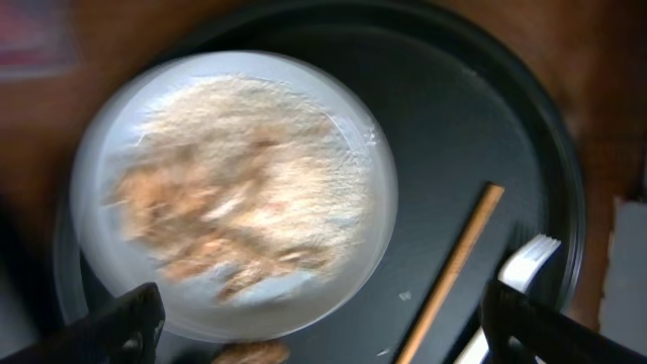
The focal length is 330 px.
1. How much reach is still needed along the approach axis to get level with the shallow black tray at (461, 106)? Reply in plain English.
About 15.7 cm, forward only.
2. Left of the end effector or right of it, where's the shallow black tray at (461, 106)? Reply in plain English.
The answer is right.
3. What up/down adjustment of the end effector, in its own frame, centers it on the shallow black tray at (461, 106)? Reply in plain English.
I'd say 2.0 cm up.
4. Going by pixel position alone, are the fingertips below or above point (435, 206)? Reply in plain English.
The fingertips appear below point (435, 206) in the image.
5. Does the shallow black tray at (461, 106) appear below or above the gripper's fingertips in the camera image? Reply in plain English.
The shallow black tray at (461, 106) appears above the gripper's fingertips in the camera image.
